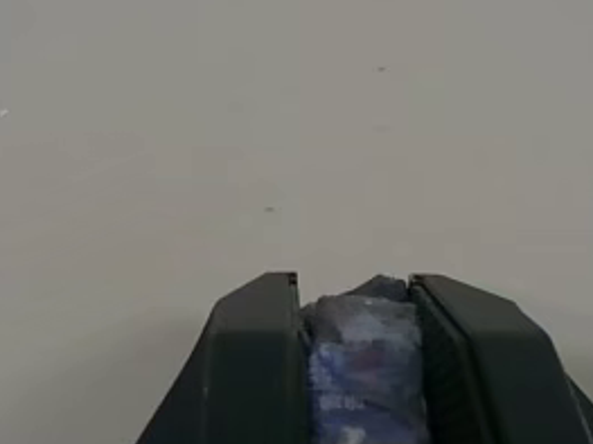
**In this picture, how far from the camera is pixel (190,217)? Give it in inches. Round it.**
Somewhere near 5in.

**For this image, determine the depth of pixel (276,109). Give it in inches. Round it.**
I'd say 6in.

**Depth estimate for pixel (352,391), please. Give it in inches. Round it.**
About 3in.

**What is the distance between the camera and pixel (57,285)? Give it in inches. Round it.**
Estimated at 5in.

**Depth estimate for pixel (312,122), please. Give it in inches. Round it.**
Roughly 6in.

